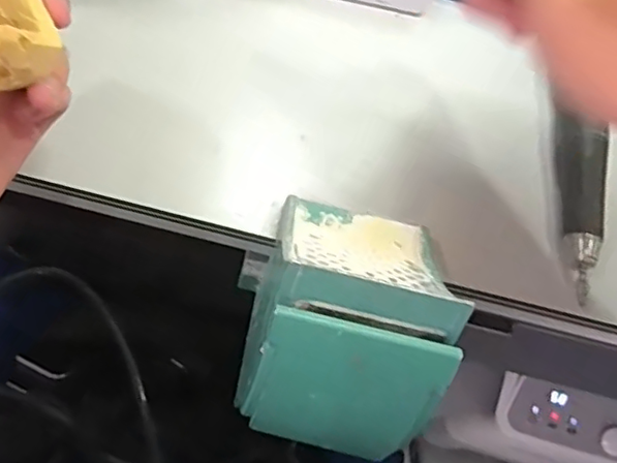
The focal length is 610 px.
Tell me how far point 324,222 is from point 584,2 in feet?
0.502

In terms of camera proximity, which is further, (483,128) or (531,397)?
(531,397)

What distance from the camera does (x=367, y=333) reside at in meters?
0.253

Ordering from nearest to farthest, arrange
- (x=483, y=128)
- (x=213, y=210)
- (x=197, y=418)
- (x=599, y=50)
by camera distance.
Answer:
(x=599, y=50), (x=213, y=210), (x=483, y=128), (x=197, y=418)

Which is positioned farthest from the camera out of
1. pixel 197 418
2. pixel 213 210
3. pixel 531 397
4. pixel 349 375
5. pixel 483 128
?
pixel 531 397

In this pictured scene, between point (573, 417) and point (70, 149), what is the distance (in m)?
0.820

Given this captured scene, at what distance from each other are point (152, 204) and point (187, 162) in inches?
1.30

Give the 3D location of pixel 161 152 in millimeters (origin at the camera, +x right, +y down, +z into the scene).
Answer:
(-83, -45, 333)

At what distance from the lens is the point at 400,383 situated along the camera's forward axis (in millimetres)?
266

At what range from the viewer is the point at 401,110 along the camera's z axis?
0.373 m

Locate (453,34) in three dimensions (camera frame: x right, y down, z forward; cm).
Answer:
(8.9, -12.6, 39.3)

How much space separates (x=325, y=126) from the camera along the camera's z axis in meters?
0.365

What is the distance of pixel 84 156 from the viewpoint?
0.314 m

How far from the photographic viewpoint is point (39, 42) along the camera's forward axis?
0.214 metres

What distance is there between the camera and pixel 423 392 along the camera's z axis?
0.876ft

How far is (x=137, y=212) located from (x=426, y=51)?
20.4cm

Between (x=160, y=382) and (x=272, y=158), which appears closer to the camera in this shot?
(x=272, y=158)

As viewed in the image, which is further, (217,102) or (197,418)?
(197,418)

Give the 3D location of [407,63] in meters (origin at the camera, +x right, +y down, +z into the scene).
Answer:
(0.059, -0.105, 0.382)

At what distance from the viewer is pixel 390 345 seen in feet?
0.837

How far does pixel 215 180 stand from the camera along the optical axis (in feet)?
1.101

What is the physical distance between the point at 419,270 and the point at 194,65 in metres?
0.174

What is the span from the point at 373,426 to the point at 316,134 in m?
0.161
